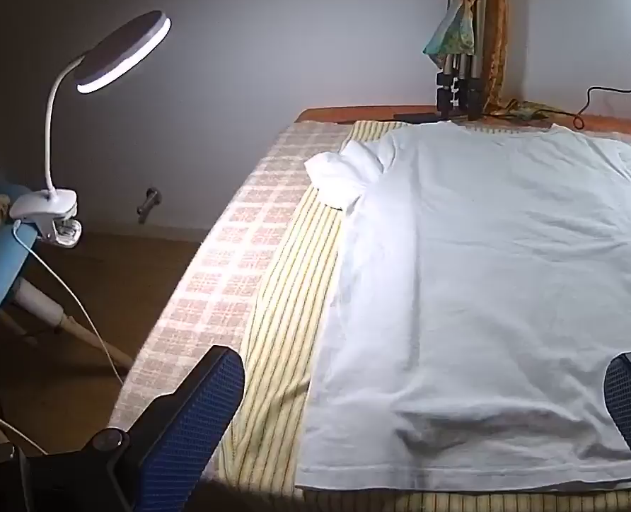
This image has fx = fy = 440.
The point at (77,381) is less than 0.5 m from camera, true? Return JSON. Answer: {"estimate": false}
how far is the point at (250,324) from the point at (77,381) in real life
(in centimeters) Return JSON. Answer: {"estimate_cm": 66.2}
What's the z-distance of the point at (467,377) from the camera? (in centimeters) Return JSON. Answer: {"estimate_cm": 31.1}
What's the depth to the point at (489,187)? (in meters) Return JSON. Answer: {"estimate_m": 0.488}
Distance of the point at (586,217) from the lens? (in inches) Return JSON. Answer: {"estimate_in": 16.3}
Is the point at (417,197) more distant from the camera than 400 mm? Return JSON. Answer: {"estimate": true}
